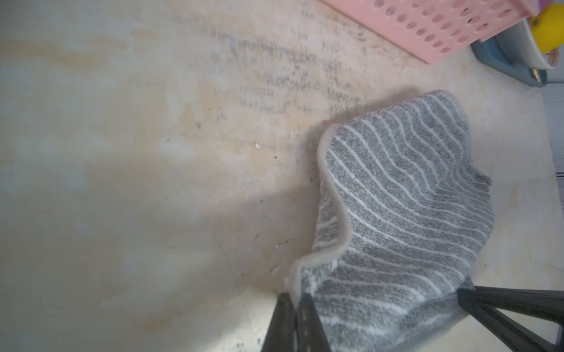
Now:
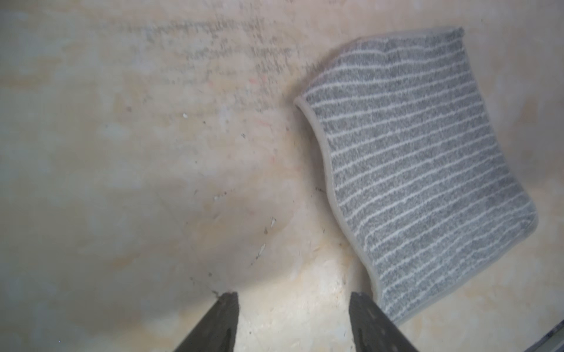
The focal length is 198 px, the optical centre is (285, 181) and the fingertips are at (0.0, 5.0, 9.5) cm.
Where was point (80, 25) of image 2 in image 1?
[158, 12]
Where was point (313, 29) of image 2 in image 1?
[379, 85]
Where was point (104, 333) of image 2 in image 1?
out of view
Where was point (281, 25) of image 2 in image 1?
[355, 73]
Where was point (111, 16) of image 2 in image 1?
[195, 12]
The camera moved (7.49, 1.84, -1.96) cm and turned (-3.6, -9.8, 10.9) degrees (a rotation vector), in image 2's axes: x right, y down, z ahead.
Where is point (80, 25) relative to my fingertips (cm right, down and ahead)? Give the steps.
Match in image 1: (158, 12)
Lens distortion: small
Corrected for the turn = (158, 12) rotated by (3.6, 9.8, -10.9) degrees = (168, 32)
Disparity in x = 168 - 80 = 88 px
Pixels from centre = 168 - 285 = -117 px
Depth = (focal length · move right - pixels from centre · move ahead) / disparity = (198 · 7.49 - (-117) · (-1.96)) / 88 = (1483.02 - 229.32) / 88 = 1253.7 / 88 = 14.2 cm
Right of the camera ≈ -14.8 cm
Down from the camera ≈ -10.6 cm
Offset = (right, down, depth) - fingertips = (-14.8, -10.6, 14.2) - (0.0, 5.0, 9.5) = (-14.8, -15.6, 4.7) cm
Between the fingers? no
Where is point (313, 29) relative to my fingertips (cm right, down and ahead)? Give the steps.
Match in image 1: (379, 85)
Lens distortion: small
Corrected for the turn = (379, 85) rotated by (3.6, 9.8, -10.9) degrees = (404, 37)
Disparity in x = 404 - 313 = 91 px
Pixels from centre = 404 - 285 = 119 px
Depth = (focal length · move right - pixels from centre · move ahead) / disparity = (198 · 7.49 - 119 · (-1.96)) / 91 = (1483.02 - (-233.24)) / 91 = 1716.26 / 91 = 18.9 cm
Right of the camera ≈ 2.6 cm
Down from the camera ≈ -13.8 cm
Offset = (right, down, depth) - fingertips = (2.6, -13.8, 18.9) - (0.0, 5.0, 9.5) = (2.6, -18.8, 9.4) cm
Between the fingers? no
